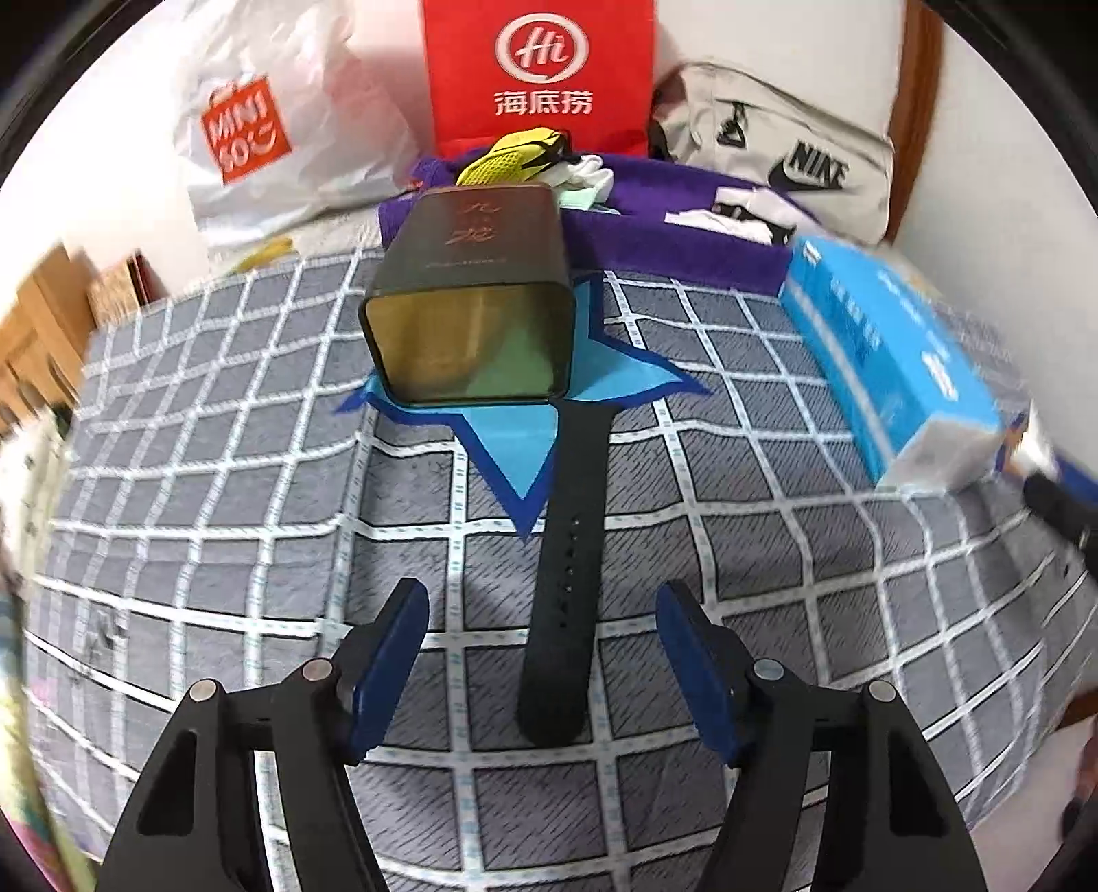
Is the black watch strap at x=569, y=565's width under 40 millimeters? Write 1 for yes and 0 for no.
1
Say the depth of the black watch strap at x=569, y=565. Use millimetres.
Approx. 138 millimeters.
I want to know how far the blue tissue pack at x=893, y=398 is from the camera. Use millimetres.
Approx. 138 millimeters.
